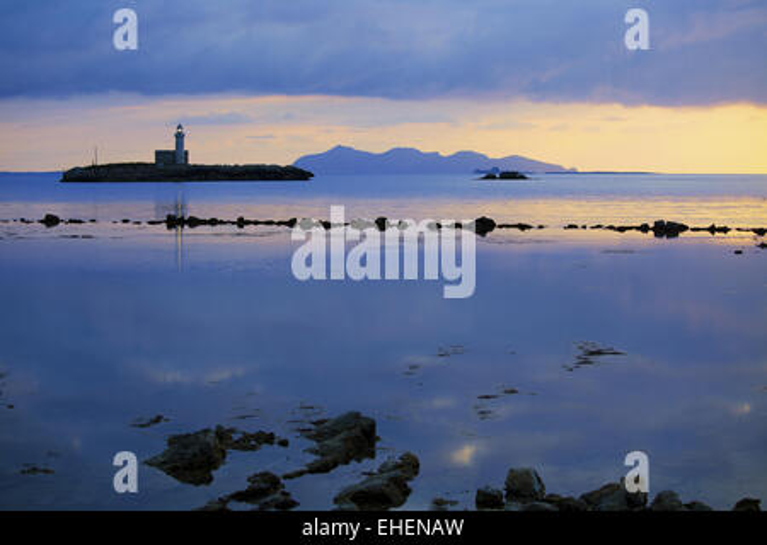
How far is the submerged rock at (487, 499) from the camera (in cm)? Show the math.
Edges: (474, 497), (503, 497)
Actual span ≈ 35.8 cm
Span in the image = 503 - 474 = 29 px
Focal length ≈ 760 px
Distance from the camera = focal length × actual span / span in the image = 760 × 35.8 / 29 = 938.2 cm
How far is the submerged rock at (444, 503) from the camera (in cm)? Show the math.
Edges: (430, 503), (458, 503)
Actual span ≈ 33.9 cm
Span in the image = 458 - 430 = 28 px
Distance from the camera = focal length × actual span / span in the image = 760 × 33.9 / 28 = 920.1 cm
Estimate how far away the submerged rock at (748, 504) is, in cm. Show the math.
Edges: (732, 507), (761, 509)
Actual span ≈ 35.1 cm
Span in the image = √((761 - 732)² + (509 - 507)²) = 29 px
Distance from the camera = focal length × actual span / span in the image = 760 × 35.1 / 29 = 919.9 cm
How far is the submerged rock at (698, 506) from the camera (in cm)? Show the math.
Edges: (685, 506), (711, 507)
Actual span ≈ 31.5 cm
Span in the image = √((711 - 685)² + (507 - 506)²) = 26 px
Distance from the camera = focal length × actual span / span in the image = 760 × 31.5 / 26 = 920.8 cm
